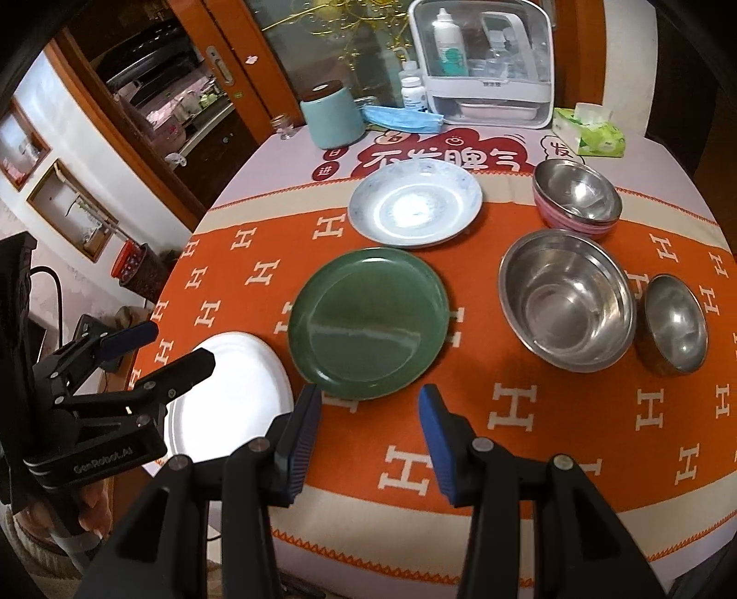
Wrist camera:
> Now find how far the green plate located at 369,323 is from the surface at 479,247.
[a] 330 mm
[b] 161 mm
b
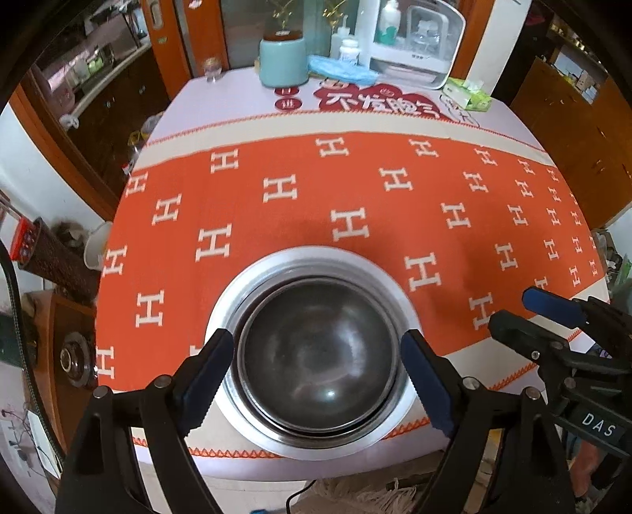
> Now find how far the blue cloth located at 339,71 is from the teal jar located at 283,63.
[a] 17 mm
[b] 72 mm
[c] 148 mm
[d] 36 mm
c
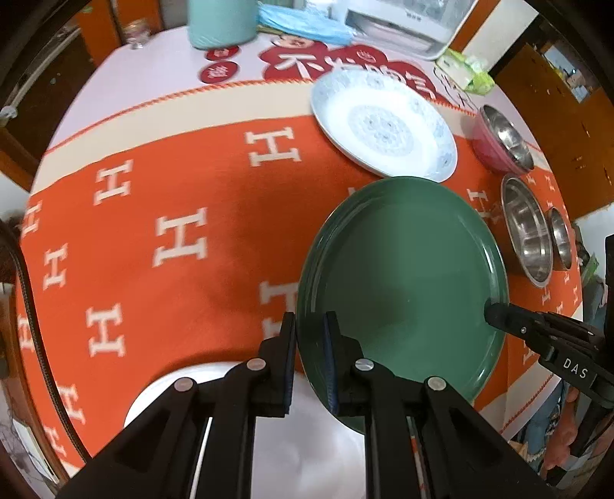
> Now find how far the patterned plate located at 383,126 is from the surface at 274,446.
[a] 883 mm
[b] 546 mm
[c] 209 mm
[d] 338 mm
d
